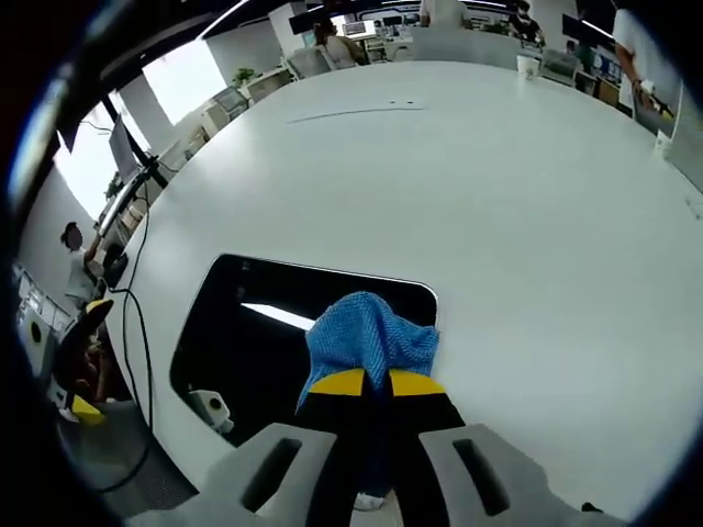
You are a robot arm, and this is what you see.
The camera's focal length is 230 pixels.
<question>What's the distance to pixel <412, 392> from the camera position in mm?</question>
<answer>81 millimeters.</answer>
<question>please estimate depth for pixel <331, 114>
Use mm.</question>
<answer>387 millimeters.</answer>
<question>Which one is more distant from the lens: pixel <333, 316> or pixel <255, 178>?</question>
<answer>Pixel <255, 178>.</answer>
